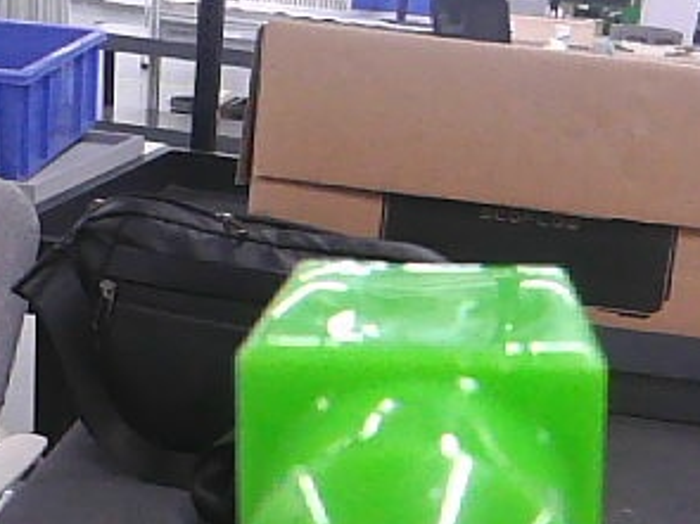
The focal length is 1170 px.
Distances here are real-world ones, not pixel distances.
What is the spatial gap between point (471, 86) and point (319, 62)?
121 millimetres

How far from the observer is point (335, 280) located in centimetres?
10.7

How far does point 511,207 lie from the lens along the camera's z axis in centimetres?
93.4

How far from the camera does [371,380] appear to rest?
91mm

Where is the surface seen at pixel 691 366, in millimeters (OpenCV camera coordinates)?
(272, 83, 925)

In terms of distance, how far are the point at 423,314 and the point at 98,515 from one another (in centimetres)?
67.1

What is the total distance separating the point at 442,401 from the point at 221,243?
730mm

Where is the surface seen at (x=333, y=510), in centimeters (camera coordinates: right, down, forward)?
(-0.1, 1.8, 8.3)

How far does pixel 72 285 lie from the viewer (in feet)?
2.637

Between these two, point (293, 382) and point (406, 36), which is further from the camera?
point (406, 36)

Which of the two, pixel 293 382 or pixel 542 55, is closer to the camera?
pixel 293 382

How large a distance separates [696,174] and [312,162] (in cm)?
30.4

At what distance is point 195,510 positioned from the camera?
2.433ft

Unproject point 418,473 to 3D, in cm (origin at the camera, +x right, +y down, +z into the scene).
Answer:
(0.5, 1.5, 8.4)

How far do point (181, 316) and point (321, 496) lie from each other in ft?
2.377

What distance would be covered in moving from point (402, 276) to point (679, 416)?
0.885 metres

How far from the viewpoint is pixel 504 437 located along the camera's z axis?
0.088 m

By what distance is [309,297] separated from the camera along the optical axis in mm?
103

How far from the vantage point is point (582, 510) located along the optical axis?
3.55 inches

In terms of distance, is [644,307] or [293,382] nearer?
[293,382]

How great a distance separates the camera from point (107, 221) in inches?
32.07
